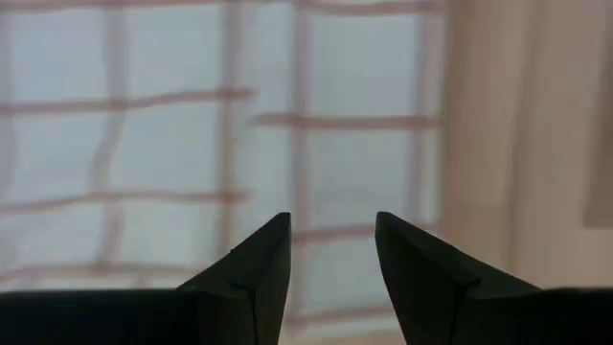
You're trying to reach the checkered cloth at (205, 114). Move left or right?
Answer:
left
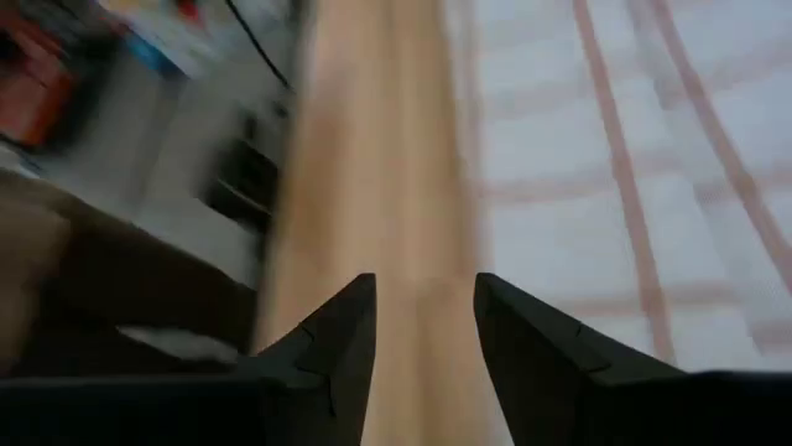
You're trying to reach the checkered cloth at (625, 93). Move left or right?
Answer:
right
